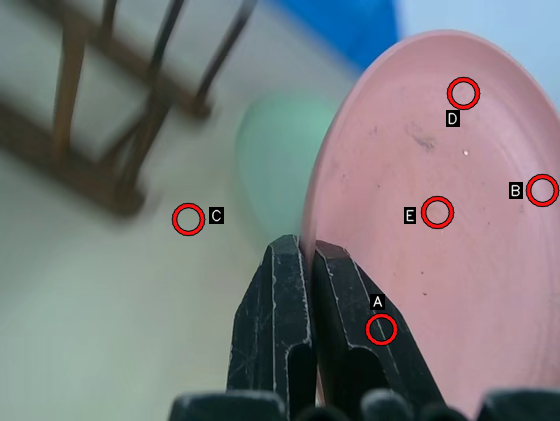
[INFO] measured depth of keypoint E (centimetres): 14.4
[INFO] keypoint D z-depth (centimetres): 15.8
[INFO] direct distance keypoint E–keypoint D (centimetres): 5.9
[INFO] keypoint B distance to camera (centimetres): 17.8
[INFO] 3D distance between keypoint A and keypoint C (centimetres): 18.0
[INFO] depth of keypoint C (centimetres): 22.5
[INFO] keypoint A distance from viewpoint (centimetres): 6.3
